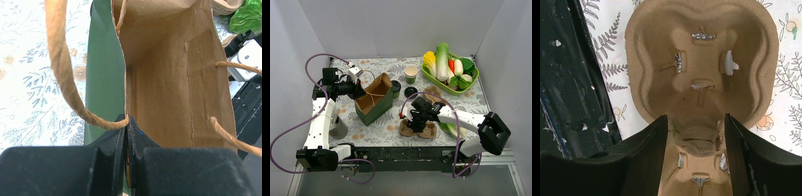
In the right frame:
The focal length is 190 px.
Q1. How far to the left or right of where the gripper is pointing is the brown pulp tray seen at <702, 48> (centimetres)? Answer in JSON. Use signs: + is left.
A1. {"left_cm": -0.5}

